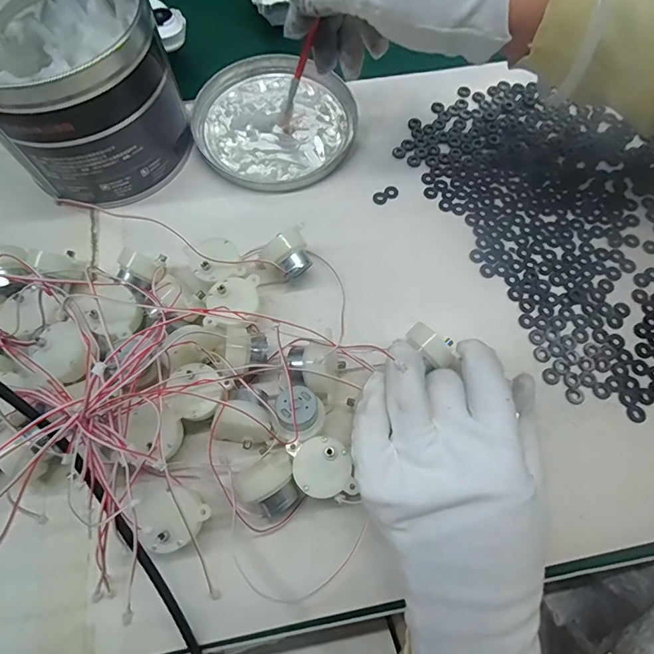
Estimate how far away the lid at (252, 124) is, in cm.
34.5
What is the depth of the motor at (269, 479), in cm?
24.2
